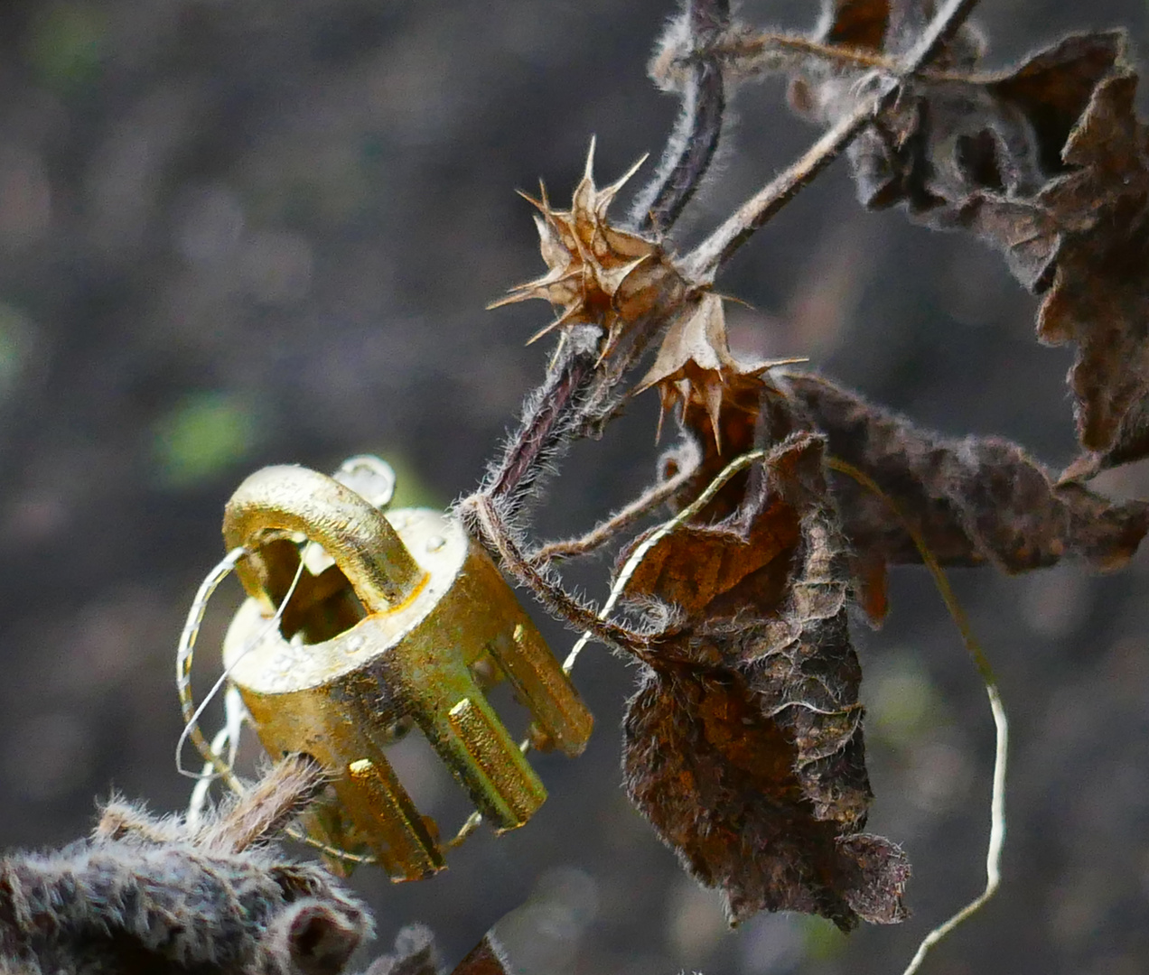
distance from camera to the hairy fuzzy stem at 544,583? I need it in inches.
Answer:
Its depth is about 2.7 in.
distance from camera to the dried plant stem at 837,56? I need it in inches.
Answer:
Its depth is about 3.1 in.
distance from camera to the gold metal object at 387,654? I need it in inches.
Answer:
Its depth is about 2.6 in.
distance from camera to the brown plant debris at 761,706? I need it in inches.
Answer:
Its depth is about 2.7 in.
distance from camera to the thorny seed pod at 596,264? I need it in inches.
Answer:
Its depth is about 2.8 in.
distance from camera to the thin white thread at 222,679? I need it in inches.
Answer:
Its depth is about 2.7 in.
